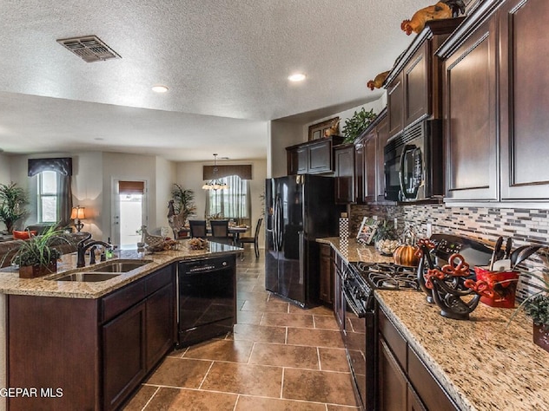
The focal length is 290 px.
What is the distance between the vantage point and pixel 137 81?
9.43 ft

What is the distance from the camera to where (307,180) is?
371 centimetres

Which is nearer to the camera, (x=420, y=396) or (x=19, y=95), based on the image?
(x=420, y=396)

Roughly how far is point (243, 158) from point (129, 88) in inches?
208

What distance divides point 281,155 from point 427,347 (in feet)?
12.7

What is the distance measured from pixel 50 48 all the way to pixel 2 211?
23.3 feet

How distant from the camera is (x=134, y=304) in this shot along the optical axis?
2.05m

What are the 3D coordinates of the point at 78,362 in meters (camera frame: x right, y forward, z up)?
(-1.17, 1.71, -0.93)

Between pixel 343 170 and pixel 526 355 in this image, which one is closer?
pixel 526 355

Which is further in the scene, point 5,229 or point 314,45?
point 5,229

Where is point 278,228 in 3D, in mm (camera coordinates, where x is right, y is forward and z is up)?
(54, 3994, -320)

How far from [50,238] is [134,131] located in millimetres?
3649

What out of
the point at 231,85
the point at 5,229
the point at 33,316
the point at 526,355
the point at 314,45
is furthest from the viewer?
the point at 5,229

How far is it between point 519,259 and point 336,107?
3.08 meters

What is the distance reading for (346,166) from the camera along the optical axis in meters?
3.71

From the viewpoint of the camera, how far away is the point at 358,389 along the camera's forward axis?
6.40 feet

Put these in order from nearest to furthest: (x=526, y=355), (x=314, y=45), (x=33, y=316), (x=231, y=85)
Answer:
(x=526, y=355) < (x=33, y=316) < (x=314, y=45) < (x=231, y=85)

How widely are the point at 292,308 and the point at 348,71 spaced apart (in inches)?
112

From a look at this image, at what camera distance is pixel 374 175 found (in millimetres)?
2979

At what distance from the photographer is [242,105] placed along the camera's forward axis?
3684 mm

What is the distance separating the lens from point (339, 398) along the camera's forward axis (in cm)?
206

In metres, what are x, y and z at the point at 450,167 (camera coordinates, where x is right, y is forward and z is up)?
(0.87, 1.42, 0.19)

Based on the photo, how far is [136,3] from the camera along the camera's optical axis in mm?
1744
